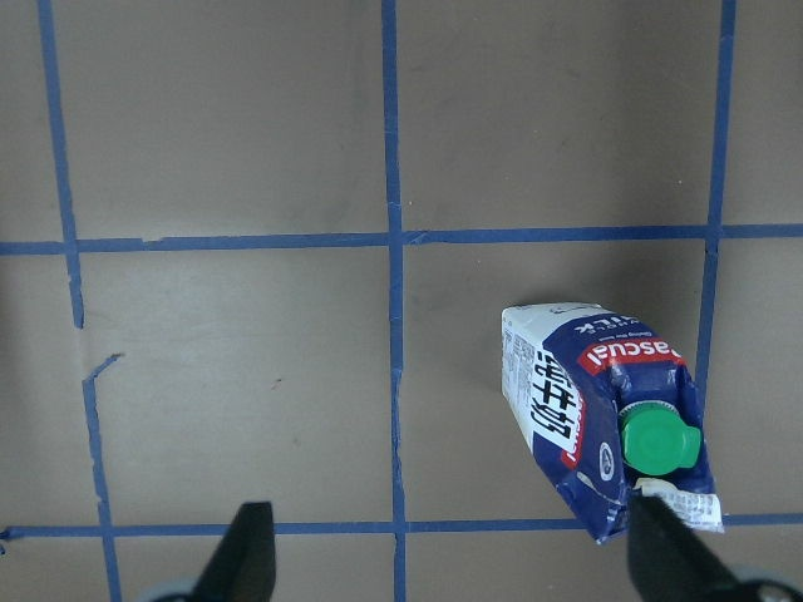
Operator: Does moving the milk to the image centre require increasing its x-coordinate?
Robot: No
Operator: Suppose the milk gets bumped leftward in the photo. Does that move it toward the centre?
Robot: Yes
